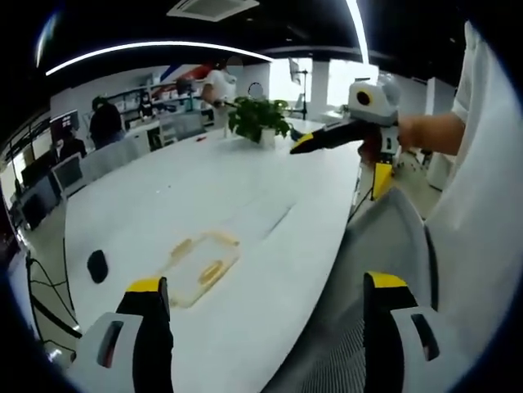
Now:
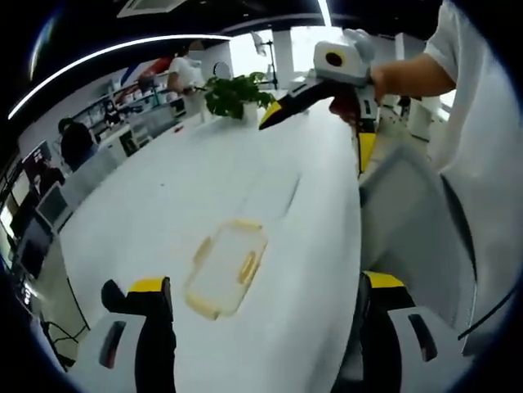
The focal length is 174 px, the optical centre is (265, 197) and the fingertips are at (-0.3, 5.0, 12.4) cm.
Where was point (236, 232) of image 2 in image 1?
[216, 243]
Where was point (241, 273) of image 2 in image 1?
[203, 275]
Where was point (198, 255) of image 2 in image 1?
[175, 251]
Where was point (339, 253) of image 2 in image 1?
[303, 284]
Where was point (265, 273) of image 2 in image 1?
[228, 283]
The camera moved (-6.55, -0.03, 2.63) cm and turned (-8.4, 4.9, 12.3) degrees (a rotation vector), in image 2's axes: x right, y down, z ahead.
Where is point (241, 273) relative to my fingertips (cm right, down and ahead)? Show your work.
Match in image 1: (203, 275)
Lens distortion: too large to triangulate
Depth by eye ≈ 25.6 cm
Right of the camera ≈ -3.9 cm
Down from the camera ≈ 12.0 cm
From the fingertips = (right, down, depth) − fingertips = (-3.9, 12.0, 25.6) − (-0.3, 5.0, 12.4) = (-3.6, 7.0, 13.2) cm
Between the fingers? no
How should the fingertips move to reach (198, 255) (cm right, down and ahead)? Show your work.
Match in image 1: (175, 251)
Lens distortion: too large to triangulate
Depth by eye ≈ 30.7 cm
Right of the camera ≈ -13.2 cm
Down from the camera ≈ 11.2 cm
From the fingertips = (right, down, depth) − fingertips = (-13.2, 11.2, 30.7) − (-0.3, 5.0, 12.4) = (-12.9, 6.2, 18.3) cm
Between the fingers? no
